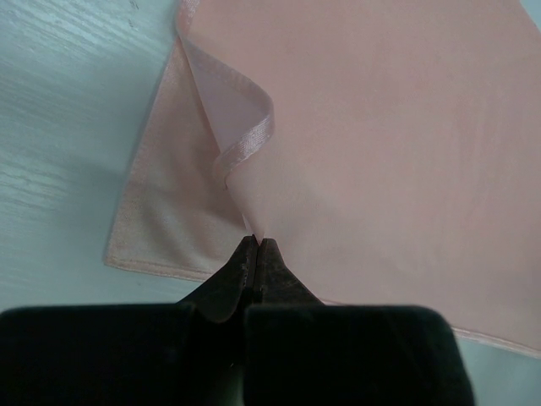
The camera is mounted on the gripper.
far object point (521, 17) vs point (423, 13)	point (521, 17)
sensor-to-point (507, 361) distance (mm)	416
point (144, 93) distance to camera (mm)	149
